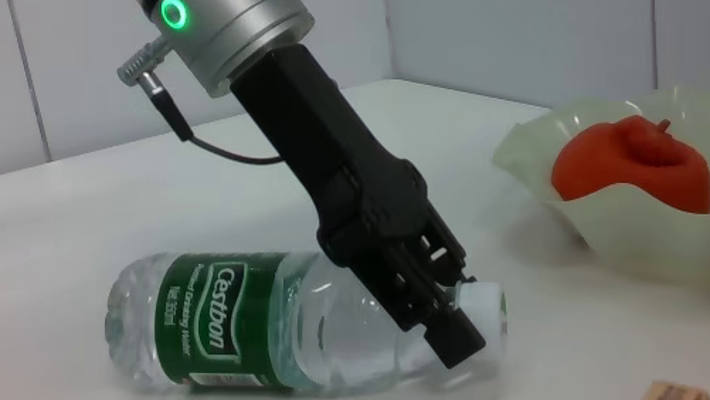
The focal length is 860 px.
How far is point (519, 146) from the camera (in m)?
0.526
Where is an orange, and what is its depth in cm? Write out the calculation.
Pixel: (634, 166)
Edge pixels: (559, 153), (708, 168)
Span in the image = sqrt((708 - 559)**2 + (168 - 153)**2) = 150 px
Actual span ~ 8.1 cm
Depth = focal length * actual span / span in the image = 860 * 8.1 / 150 = 46.4 cm
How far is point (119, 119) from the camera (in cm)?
88.9
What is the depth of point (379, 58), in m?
1.029
